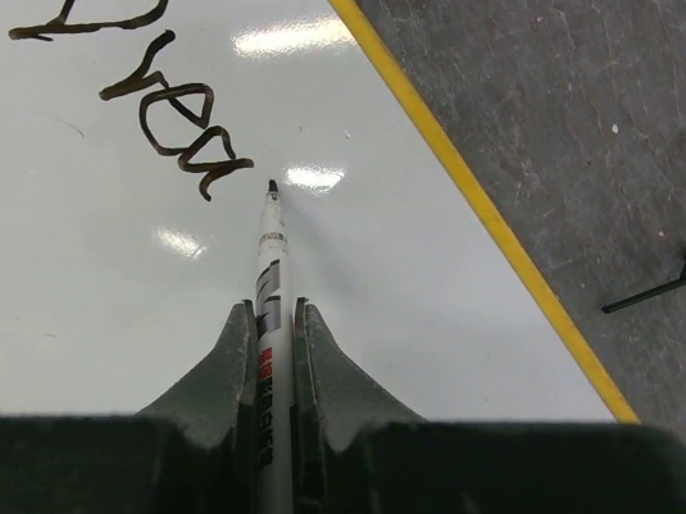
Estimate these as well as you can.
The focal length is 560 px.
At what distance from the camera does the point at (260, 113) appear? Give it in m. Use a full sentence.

The distance from the camera to the point at (260, 113) is 0.179 metres.

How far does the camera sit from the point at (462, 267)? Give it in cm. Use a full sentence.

Seen from the camera, the point at (462, 267) lies at a depth of 18.6 centimetres.

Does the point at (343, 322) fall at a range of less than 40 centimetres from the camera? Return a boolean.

True

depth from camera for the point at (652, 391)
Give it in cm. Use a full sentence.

Measured from the camera, the point at (652, 391) is 48.2 centimetres away.

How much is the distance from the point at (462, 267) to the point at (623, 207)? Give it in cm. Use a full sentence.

A straight line from the point at (462, 267) to the point at (623, 207) would be 35.5 centimetres long.

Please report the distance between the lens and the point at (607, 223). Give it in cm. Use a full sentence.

Relative to the camera, the point at (607, 223) sits at a depth of 47.3 centimetres.

